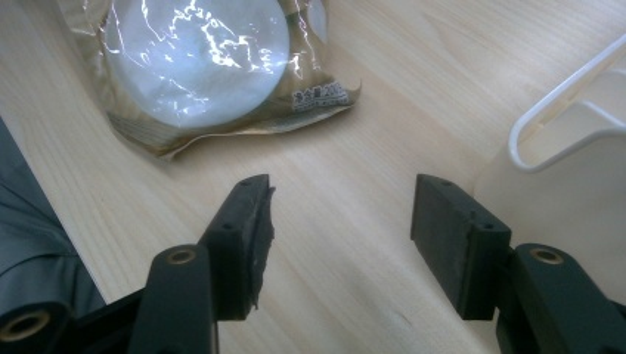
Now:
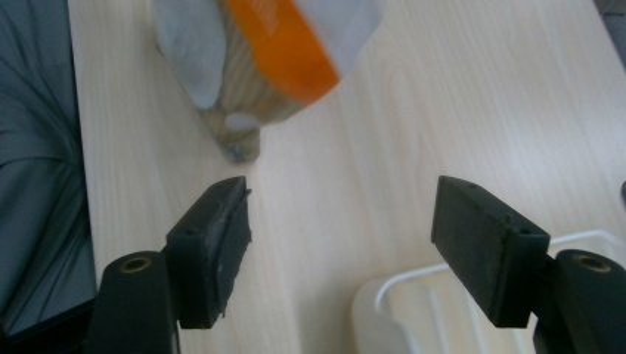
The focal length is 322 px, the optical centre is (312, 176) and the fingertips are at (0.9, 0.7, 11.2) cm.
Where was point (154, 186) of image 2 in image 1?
[158, 211]
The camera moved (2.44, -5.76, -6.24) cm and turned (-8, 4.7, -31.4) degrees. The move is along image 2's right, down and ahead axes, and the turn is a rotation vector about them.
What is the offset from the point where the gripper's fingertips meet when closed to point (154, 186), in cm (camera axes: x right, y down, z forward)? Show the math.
Same point in image 1: (158, 211)
Lens distortion: small
Corrected for the turn = (158, 211) rotated by (8, -4.7, 31.4) degrees = (140, 71)
Disparity in y = 71 - 186 = -115 px
Pixels from centre = 71 - 176 = -105 px
Depth = (focal length * move down - pixels from centre * move ahead) / disparity = (322 * (-5.76) - (-105) * (-6.24)) / (-115) = (-1854.72 - 655.2) / (-115) = -2509.92 / (-115) = 21.8 cm
Right of the camera = (x - centre x) * depth / focal length = (154 - 312) * 21.8 / 322 = -10.7 cm
Down from the camera = (y - centre y) * depth / focal length = (186 - 176) * 21.8 / 322 = 0.7 cm
From the fingertips = (right, down, depth) - fingertips = (-10.7, 0.7, 21.8) - (0.9, 0.7, 11.2) = (-11.6, 0.0, 10.6) cm
Would the fingertips close on that exact spot? no
